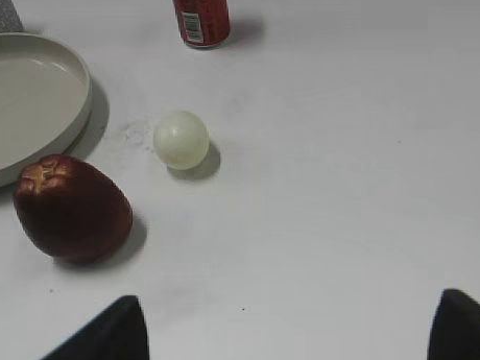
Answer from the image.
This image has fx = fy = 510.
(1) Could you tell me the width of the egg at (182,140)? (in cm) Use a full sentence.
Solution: From the image, the width of the egg at (182,140) is estimated at 4 cm.
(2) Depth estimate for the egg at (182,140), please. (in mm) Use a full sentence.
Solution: In this image, the depth of the egg at (182,140) is roughly 410 mm.
